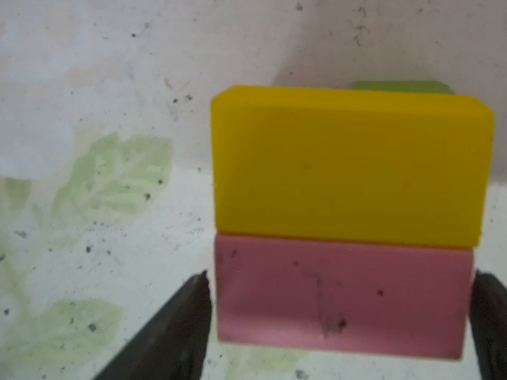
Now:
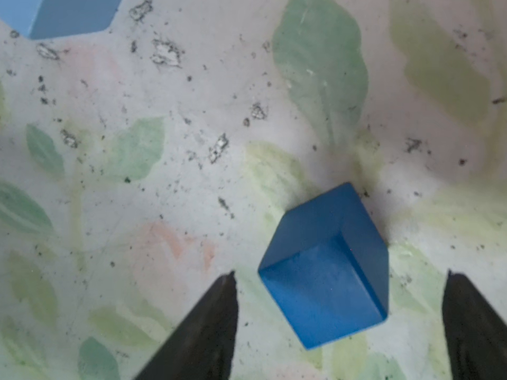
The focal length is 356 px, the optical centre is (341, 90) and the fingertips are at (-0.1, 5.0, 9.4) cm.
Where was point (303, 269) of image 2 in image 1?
out of view
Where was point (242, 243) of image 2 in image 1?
out of view
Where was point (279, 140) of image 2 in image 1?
out of view
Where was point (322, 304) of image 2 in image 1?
out of view
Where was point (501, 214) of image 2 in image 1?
[58, 339]
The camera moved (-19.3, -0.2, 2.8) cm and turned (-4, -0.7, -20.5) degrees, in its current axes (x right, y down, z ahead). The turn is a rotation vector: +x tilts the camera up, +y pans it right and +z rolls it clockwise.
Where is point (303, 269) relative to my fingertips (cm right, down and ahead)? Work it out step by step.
Match in image 1: out of view, so can't triangulate
Depth ≈ 10.5 cm
Right of the camera ≈ -1.1 cm
Down from the camera ≈ 4.9 cm
Offset = (right, down, depth) − fingertips = (-1.1, 4.9, 10.5) − (-0.1, 5.0, 9.4) = (-1.0, -0.1, 1.1) cm
If I closed now, would that point be between the fingertips? maybe
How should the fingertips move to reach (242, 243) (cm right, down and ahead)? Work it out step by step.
Match in image 1: out of view, so can't triangulate
Depth ≈ 14.1 cm
Right of the camera ≈ -3.9 cm
Down from the camera ≈ 5.6 cm
Offset = (right, down, depth) − fingertips = (-3.9, 5.6, 14.1) − (-0.1, 5.0, 9.4) = (-3.8, 0.6, 4.7) cm
If I closed now, would that point be between the fingertips? no
